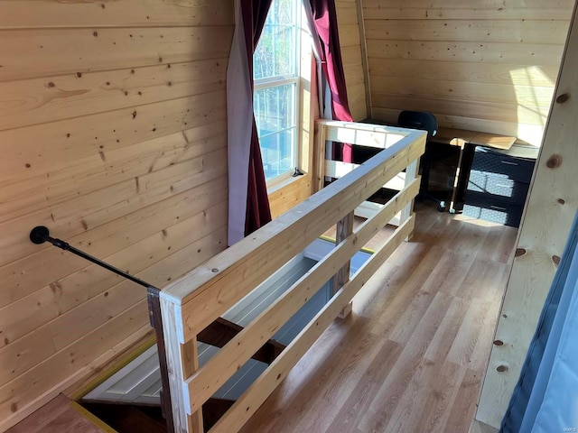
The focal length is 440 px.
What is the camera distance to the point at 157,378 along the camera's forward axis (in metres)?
2.23

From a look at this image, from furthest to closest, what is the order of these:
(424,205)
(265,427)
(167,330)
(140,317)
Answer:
1. (424,205)
2. (140,317)
3. (265,427)
4. (167,330)

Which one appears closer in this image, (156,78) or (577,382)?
(577,382)

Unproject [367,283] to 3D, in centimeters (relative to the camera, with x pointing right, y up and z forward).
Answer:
(50, -43, 281)

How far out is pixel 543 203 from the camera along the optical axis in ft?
4.43

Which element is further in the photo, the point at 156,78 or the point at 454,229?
the point at 454,229

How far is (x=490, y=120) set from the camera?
3.73m

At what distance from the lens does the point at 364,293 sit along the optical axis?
271 cm

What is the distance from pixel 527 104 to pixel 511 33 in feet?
1.99

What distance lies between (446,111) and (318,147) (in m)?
1.26

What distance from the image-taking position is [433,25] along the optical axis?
3.35 meters

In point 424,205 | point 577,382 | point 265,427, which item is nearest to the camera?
point 577,382

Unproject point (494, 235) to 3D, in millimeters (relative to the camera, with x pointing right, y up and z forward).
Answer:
(1611, -152, 3471)

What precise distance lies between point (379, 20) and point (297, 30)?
748 millimetres

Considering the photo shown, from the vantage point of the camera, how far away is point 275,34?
3.01m

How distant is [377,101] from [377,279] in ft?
6.59

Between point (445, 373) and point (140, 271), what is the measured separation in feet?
5.08

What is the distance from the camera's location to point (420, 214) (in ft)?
12.6

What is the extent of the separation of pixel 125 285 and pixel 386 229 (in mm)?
2136

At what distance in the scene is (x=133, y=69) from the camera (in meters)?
1.88

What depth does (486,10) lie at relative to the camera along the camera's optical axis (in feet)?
10.0

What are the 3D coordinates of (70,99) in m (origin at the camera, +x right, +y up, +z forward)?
(-0.83, 0.44, 1.68)

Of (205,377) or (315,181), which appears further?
(315,181)
